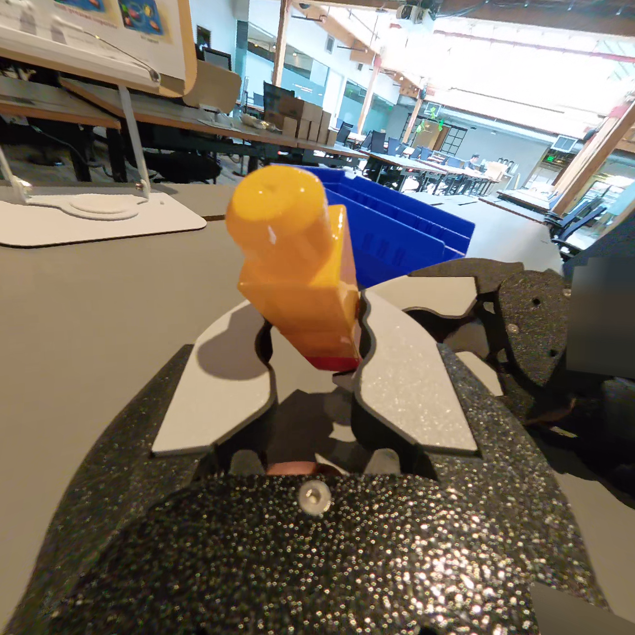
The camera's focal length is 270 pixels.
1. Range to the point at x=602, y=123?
around 485.4 cm
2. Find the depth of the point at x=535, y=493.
around 5.5 cm
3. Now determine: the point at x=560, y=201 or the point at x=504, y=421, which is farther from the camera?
the point at x=560, y=201
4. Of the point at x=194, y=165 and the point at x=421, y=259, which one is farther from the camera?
the point at x=194, y=165
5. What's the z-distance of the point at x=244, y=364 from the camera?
around 8.5 cm
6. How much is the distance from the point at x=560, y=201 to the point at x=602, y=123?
around 240.2 cm
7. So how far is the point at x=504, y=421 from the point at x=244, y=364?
around 7.4 cm
